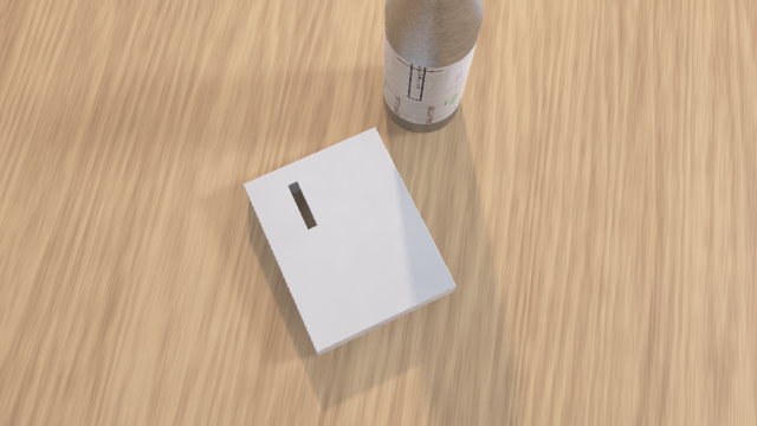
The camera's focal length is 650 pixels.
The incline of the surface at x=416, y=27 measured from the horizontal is 66 deg.
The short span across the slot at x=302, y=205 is 0.7 cm.
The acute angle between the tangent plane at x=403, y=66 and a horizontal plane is 90 deg.
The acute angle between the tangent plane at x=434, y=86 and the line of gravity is 0 deg.
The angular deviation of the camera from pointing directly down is 17 deg.
